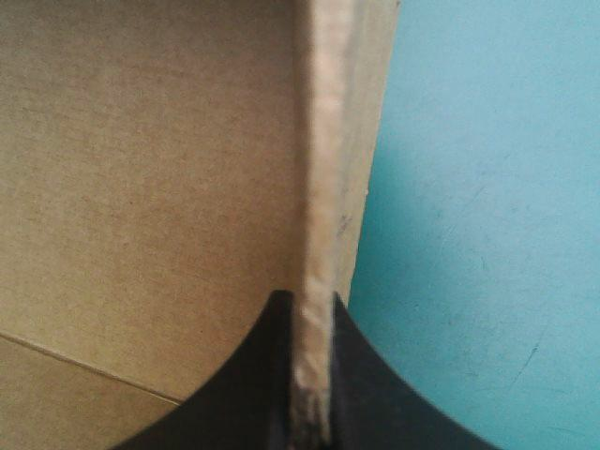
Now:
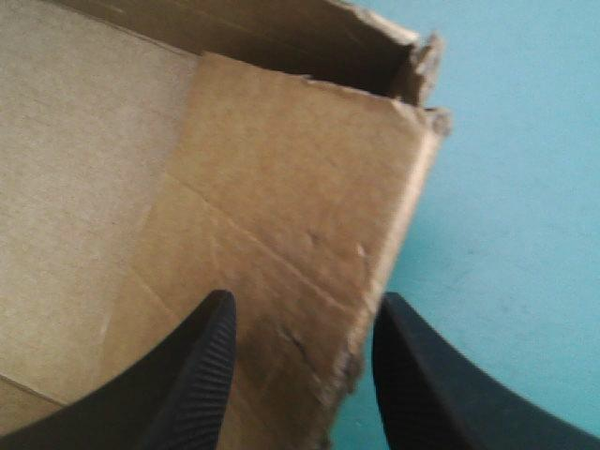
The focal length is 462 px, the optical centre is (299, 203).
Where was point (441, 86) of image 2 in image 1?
[452, 66]
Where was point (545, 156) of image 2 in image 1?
[531, 100]
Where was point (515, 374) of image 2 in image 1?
[536, 257]
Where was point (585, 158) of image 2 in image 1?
[559, 98]
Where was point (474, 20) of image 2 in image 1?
[468, 22]
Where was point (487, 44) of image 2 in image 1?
[479, 35]
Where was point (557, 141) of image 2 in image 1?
[538, 89]
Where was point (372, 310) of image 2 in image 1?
moved
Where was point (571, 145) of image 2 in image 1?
[548, 91]
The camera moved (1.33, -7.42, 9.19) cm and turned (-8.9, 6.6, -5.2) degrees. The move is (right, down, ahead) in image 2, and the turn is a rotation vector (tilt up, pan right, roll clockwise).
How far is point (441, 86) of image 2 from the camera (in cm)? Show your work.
Match in image 1: (452, 66)
Lens distortion: small
Without the rotation = (452, 66) rotated by (8.9, -6.6, 5.2) degrees = (417, 2)
Parallax in y = 2 - 86 = -84 px
Pixels from centre = 2 - 203 = -201 px
Depth = (focal length · move down - pixels from centre · move ahead) / parallax = (462 · (-7.42) - (-201) · 9.19) / (-84) = (-3428.04 - (-1847.19)) / (-84) = -1580.85 / (-84) = 18.8 cm
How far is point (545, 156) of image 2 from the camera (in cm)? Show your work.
Match in image 1: (531, 100)
Lens distortion: small
Without the rotation = (531, 100) rotated by (8.9, -6.6, 5.2) degrees = (487, 48)
Parallax in y = 48 - 156 = -108 px
Pixels from centre = 48 - 203 = -155 px
Depth = (focal length · move down - pixels from centre · move ahead) / parallax = (462 · (-7.42) - (-155) · 9.19) / (-108) = (-3428.04 - (-1424.45)) / (-108) = -2003.59 / (-108) = 18.6 cm
